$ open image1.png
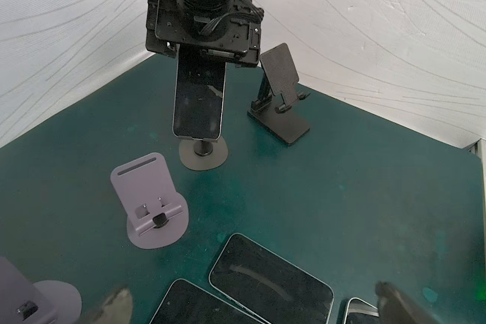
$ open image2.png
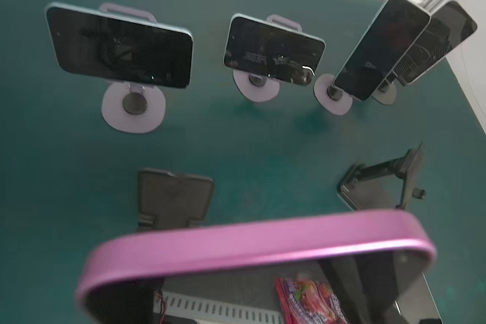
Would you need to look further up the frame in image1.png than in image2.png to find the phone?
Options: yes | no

no

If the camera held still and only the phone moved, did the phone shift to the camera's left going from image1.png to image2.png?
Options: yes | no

yes

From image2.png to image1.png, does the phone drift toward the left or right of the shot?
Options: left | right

right

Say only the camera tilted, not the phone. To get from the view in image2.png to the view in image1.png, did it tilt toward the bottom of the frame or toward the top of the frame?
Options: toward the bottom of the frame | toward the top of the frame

toward the top of the frame

